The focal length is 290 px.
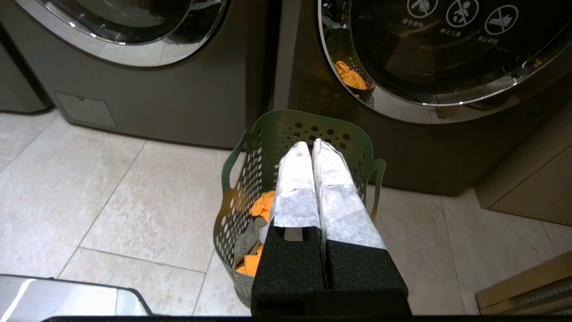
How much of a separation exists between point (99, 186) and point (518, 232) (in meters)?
1.37

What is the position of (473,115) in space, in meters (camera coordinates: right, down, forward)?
(0.462, -0.103, 0.716)

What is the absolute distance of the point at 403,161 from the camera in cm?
89.7

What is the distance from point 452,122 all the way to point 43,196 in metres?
1.17

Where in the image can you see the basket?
(250, 179)

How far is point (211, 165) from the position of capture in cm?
98.7

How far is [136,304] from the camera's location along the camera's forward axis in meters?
0.46

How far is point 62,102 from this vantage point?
0.94m

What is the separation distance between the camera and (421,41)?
622 millimetres

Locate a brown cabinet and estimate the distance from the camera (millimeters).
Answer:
[527, 187], 894 millimeters

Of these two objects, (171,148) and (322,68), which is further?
(171,148)

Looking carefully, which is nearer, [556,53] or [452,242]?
[556,53]

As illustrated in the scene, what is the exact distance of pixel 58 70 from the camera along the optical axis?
33.07 inches

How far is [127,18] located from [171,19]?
11.0cm

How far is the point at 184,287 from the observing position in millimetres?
729

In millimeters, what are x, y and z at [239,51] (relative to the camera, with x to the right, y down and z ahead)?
(-123, -272, 742)

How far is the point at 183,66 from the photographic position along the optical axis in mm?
778

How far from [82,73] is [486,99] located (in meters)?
1.08

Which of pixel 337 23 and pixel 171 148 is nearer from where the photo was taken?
pixel 337 23
